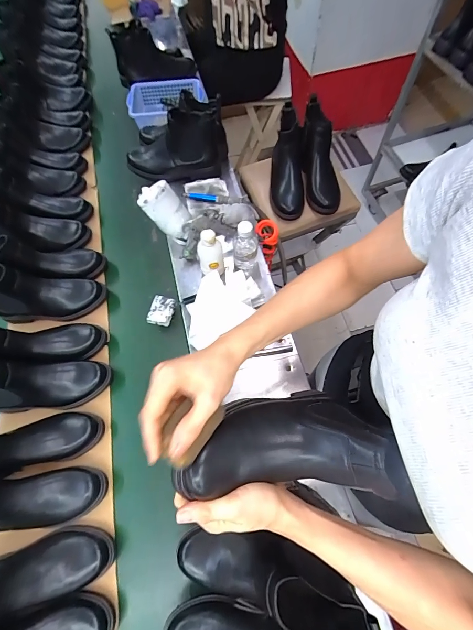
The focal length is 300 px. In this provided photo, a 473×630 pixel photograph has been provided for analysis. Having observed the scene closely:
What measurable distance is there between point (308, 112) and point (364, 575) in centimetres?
96.4

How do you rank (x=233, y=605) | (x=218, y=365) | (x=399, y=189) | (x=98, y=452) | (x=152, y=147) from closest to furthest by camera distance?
(x=218, y=365)
(x=233, y=605)
(x=98, y=452)
(x=152, y=147)
(x=399, y=189)

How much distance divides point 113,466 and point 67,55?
1499 millimetres

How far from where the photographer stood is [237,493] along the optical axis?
0.974 ft

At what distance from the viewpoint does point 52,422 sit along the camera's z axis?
61.8cm

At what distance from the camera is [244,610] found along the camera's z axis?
0.457 metres

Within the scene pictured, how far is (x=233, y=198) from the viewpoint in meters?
0.818

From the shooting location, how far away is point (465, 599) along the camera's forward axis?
27.2 cm

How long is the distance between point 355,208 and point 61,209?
33.48 inches

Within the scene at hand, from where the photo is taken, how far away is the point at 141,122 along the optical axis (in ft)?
3.070

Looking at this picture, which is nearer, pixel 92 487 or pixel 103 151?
pixel 92 487

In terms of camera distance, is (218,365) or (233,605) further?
(233,605)

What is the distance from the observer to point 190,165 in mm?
856

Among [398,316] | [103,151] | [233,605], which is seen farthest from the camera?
[103,151]

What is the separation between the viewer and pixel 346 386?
0.439 m

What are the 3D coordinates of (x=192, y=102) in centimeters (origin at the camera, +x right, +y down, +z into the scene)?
(-11.9, -57.9, 82.3)

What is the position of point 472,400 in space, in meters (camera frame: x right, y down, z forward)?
(0.164, 0.059, 0.210)

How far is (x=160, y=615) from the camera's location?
547 mm

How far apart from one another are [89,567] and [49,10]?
1983mm

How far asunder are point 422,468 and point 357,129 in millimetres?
2544

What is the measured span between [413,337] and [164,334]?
0.584 meters

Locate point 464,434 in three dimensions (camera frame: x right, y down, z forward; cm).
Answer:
(16.1, 8.4, 21.3)

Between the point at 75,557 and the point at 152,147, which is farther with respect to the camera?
the point at 152,147
